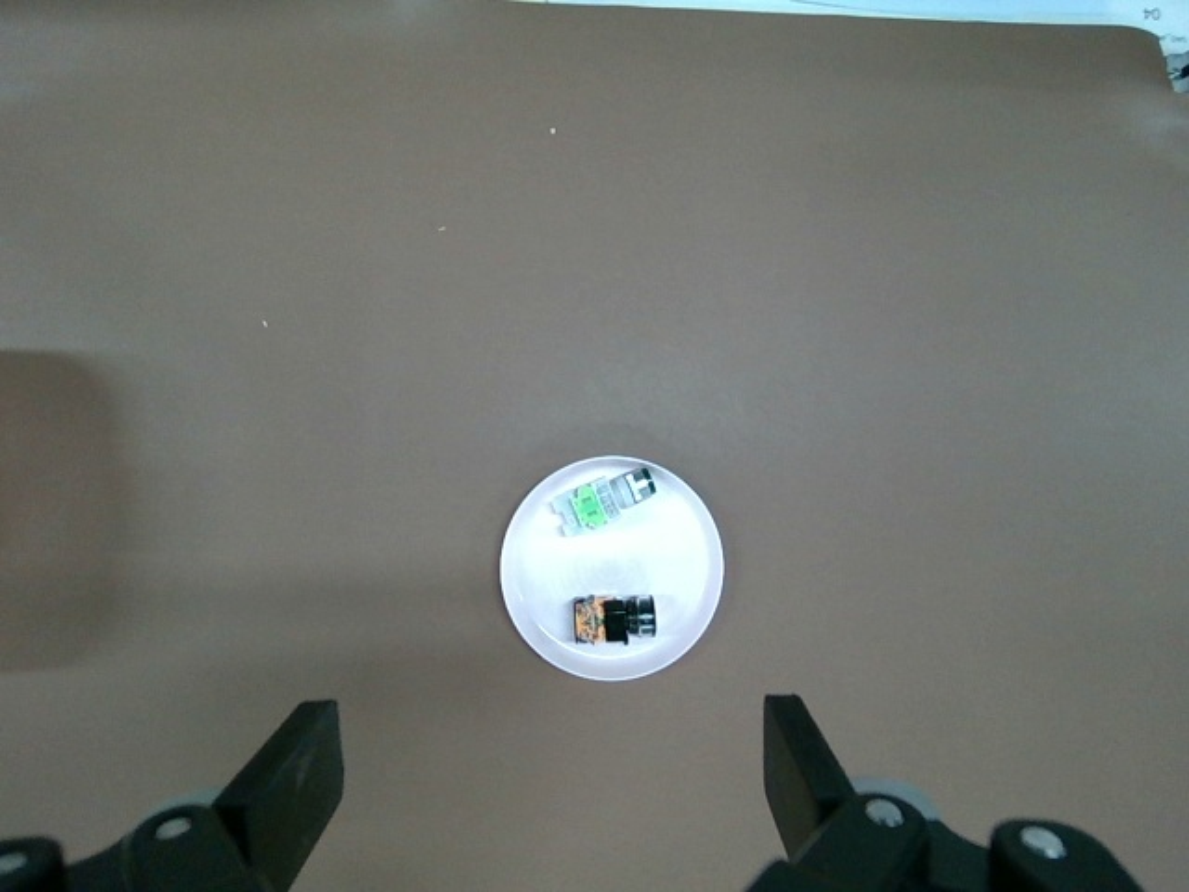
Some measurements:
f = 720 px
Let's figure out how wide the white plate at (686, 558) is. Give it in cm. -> Something like 18.7 centimetres.
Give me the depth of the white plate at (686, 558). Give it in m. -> Around 0.613 metres.
